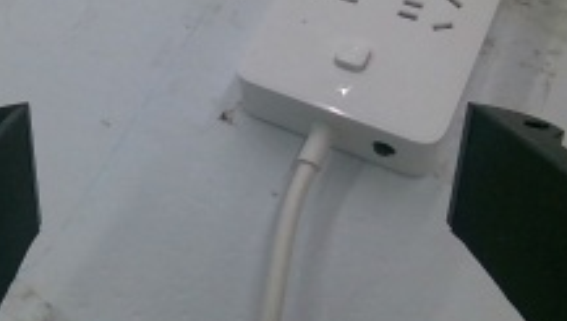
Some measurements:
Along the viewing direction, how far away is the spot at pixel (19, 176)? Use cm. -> roughly 9.3 centimeters
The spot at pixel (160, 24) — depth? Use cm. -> roughly 28.4 centimeters
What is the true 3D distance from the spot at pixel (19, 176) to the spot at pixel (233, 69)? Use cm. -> roughly 18.4 centimeters
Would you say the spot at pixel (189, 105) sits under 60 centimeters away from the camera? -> yes
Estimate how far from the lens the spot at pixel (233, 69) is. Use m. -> roughly 0.269 meters
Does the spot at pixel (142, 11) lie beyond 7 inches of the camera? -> yes
